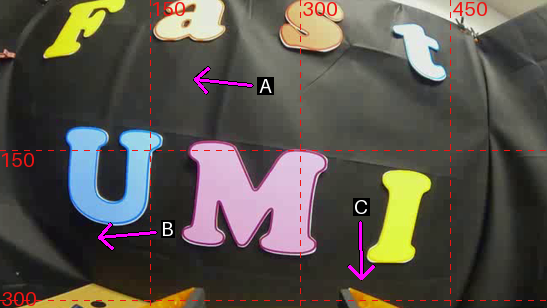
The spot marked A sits 72 centimetres from the camera.
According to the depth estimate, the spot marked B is 63 centimetres from the camera.
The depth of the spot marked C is 64 centimetres.
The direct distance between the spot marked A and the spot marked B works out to 60 centimetres.
